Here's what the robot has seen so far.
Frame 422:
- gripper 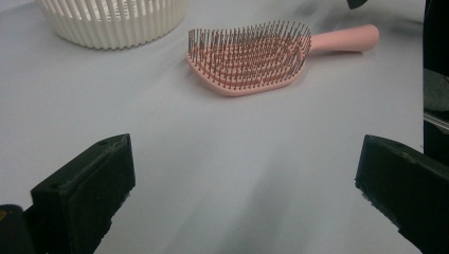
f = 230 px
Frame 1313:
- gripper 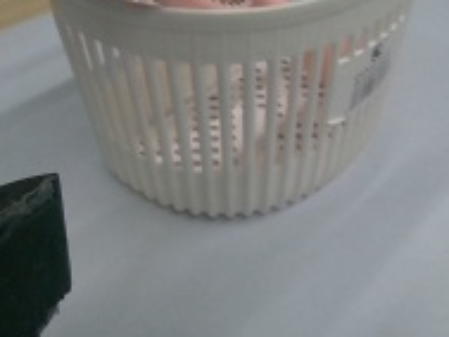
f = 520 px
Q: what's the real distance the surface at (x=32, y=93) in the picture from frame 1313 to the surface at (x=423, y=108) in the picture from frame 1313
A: 217 mm or so.
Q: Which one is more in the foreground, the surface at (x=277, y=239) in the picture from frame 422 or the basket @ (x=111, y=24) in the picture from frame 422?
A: The closer one is the surface at (x=277, y=239) in the picture from frame 422.
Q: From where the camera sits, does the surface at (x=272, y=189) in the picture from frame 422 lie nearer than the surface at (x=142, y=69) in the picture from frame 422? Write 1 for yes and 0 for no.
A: 1
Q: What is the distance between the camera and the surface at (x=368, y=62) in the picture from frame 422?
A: Close to 271 mm.
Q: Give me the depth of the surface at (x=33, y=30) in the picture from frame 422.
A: Close to 232 mm.
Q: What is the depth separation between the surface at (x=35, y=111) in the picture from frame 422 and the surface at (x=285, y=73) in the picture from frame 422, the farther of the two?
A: My estimate is 45 mm.
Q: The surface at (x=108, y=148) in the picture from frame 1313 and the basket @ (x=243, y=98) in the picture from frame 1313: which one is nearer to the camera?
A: Should be the basket @ (x=243, y=98) in the picture from frame 1313.
